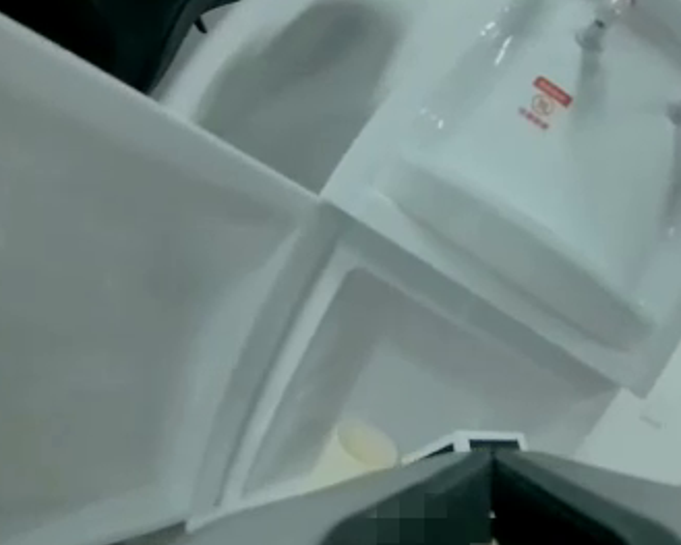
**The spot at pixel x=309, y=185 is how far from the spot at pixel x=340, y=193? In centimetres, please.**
53.4 cm

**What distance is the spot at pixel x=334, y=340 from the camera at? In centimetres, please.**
25.5 cm

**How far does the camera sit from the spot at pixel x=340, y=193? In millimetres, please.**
220 mm

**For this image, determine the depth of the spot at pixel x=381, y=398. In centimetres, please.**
26.3 cm

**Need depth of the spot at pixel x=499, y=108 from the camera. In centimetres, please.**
20.6 cm

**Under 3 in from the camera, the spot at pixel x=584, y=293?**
no

